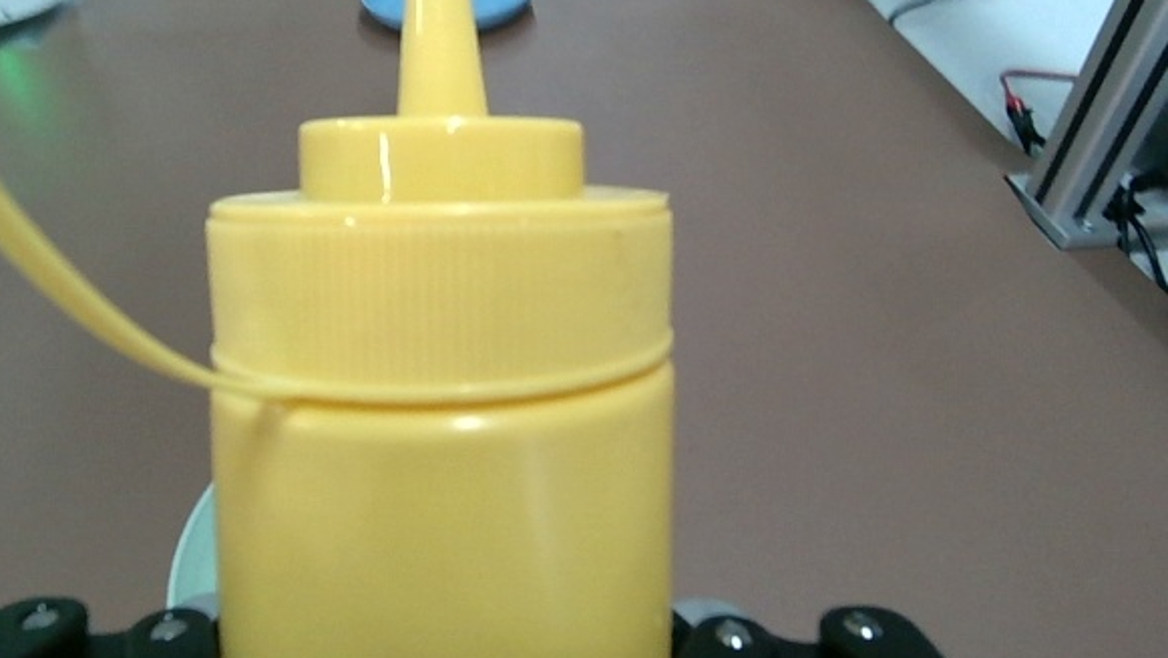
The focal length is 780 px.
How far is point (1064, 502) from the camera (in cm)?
39.7
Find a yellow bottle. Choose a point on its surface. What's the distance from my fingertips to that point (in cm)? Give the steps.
Where the fingertips would meet: at (478, 552), depth ≈ 16.4 cm
Yellow bottle: at (447, 526), depth ≈ 8.2 cm
Forward = object depth − fingertip depth = 8.2 − 16.4 = -8.2 cm
Right of the fingertips ≈ 0.2 cm
Down from the fingertips ≈ -3.3 cm
Distance = √(forward² + right² + down²) = √((-8.2)² + 0.2² + (-3.3)²) = 8.8 cm
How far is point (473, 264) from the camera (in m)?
0.08
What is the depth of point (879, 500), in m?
0.40
